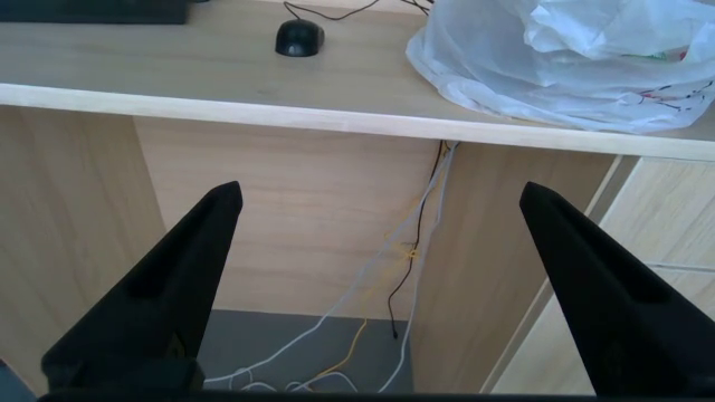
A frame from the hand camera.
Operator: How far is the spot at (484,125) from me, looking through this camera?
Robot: 0.296 m
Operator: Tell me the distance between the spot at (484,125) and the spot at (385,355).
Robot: 0.967 m
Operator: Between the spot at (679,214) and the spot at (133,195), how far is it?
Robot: 0.945 m
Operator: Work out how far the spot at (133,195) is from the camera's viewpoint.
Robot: 0.815 m
